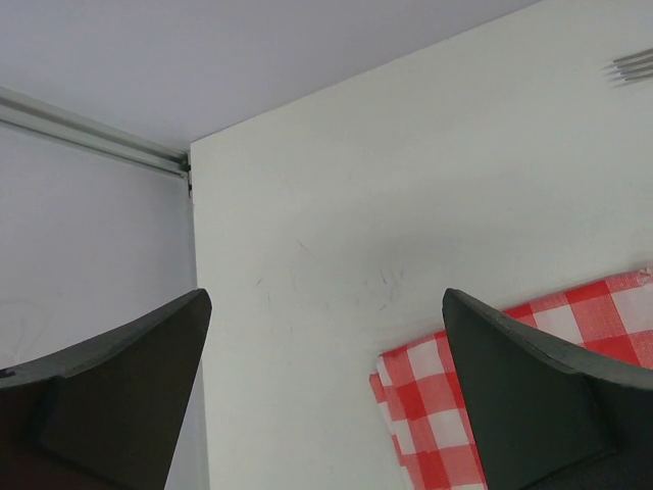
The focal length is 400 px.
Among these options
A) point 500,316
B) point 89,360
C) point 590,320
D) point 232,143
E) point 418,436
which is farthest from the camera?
point 232,143

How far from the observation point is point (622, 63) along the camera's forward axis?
321 mm

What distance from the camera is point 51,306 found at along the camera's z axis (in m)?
0.42

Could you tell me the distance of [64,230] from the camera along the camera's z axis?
17.66 inches

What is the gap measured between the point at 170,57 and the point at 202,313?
1.100 feet

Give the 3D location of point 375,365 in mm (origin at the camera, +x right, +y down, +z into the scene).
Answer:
(47, 115, 403)

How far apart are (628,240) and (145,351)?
0.35 metres

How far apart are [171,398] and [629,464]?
10.6 cm

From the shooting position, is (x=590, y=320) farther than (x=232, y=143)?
No

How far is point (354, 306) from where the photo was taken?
1.381ft

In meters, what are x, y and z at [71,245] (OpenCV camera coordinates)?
(-0.294, -0.007, 0.453)

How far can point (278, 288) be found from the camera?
47.2 cm

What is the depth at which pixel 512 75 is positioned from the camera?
36.2 cm

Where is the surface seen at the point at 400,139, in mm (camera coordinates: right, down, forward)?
(73, -115, 411)

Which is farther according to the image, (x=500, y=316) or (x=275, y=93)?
(x=275, y=93)

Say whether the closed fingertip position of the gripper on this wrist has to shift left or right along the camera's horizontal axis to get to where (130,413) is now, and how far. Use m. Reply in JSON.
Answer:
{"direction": "left", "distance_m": 0.044}

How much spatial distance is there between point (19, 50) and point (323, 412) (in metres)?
0.45

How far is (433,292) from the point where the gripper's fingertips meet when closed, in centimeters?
25.4

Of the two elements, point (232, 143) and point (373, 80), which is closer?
point (373, 80)

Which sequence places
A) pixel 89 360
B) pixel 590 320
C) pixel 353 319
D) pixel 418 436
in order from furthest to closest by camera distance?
pixel 353 319
pixel 418 436
pixel 590 320
pixel 89 360

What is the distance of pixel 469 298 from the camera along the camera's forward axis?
12.9 cm

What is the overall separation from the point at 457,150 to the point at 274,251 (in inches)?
9.15

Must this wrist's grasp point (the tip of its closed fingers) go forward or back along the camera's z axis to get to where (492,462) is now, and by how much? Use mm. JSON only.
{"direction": "back", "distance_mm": 44}

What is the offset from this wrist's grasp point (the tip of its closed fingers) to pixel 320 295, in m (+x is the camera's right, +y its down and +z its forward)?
(-0.007, 0.031, 0.293)

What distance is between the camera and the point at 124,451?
3.52 inches

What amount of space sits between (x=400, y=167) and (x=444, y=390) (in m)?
0.22

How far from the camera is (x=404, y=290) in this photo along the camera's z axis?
1.299 ft
